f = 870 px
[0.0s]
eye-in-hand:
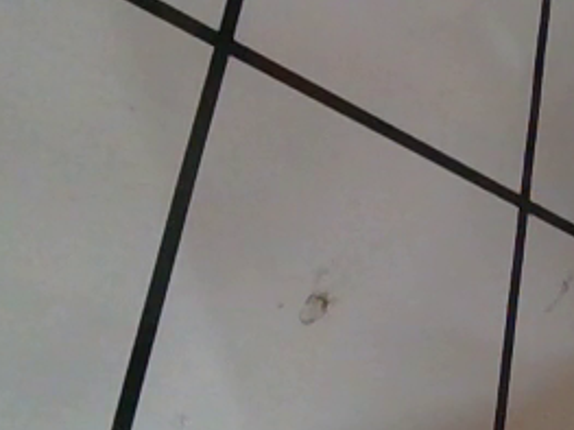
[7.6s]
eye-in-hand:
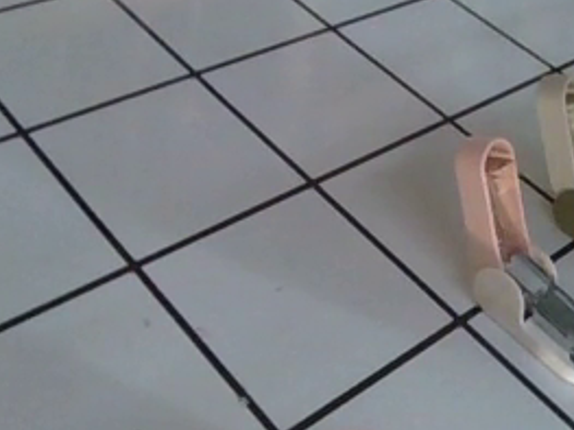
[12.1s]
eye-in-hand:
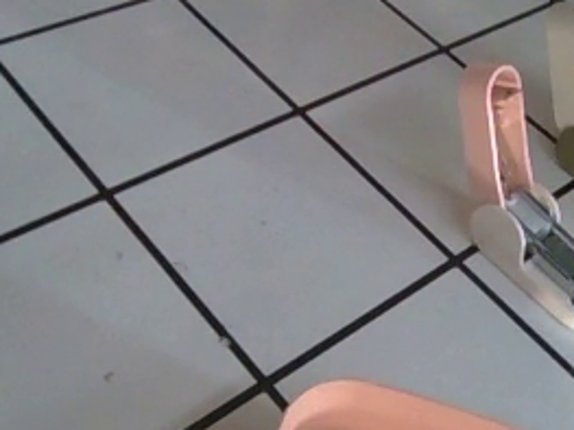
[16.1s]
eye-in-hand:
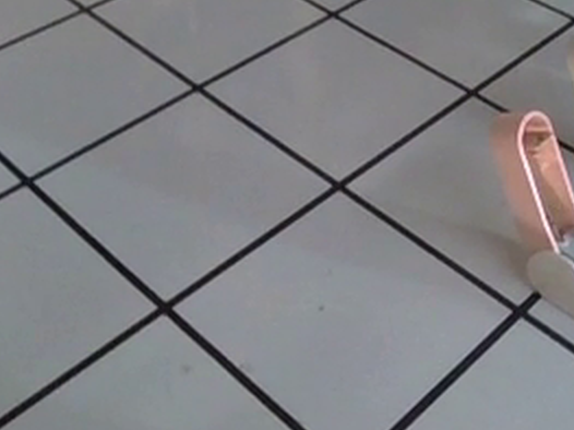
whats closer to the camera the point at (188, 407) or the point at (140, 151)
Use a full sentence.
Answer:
Comparing the point at (188, 407) and the point at (140, 151), the smaller distance from the camera belongs to the point at (188, 407).
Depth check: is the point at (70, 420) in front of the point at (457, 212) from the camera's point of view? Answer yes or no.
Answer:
yes
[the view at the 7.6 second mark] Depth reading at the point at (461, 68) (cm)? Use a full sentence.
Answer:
The point at (461, 68) appears at a camera distance of 51.0 cm.
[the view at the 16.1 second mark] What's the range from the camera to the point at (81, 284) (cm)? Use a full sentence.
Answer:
From where the picture was taken, the point at (81, 284) is about 35.3 cm away.
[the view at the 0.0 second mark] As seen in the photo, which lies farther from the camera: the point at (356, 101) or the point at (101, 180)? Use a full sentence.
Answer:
Checking the point at (356, 101) against the point at (101, 180), the farther from the camera turns out to be the point at (356, 101).
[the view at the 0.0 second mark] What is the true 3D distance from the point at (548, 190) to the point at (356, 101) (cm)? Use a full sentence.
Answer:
In the real scene, the point at (548, 190) and the point at (356, 101) are separated by 7.2 cm, point to point.
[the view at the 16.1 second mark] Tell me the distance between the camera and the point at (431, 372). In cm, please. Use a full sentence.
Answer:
From the lens, the point at (431, 372) is about 32.4 cm away.
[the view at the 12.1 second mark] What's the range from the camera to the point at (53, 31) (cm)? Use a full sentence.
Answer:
The point at (53, 31) is at a depth of 39.6 cm.
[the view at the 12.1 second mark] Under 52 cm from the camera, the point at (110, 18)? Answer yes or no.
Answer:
yes
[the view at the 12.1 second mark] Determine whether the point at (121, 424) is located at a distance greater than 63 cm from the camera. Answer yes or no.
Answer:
no
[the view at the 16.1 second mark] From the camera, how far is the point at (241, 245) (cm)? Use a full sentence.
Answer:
Seen from the camera, the point at (241, 245) lies at a depth of 36.8 cm.
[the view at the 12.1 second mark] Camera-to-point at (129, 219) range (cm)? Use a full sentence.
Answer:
From the lens, the point at (129, 219) is about 33.2 cm away.
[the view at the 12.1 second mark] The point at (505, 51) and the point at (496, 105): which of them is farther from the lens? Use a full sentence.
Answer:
Checking the point at (505, 51) against the point at (496, 105), the farther from the camera turns out to be the point at (505, 51).
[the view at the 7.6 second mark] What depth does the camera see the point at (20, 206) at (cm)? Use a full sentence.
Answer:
The point at (20, 206) appears at a camera distance of 38.4 cm.
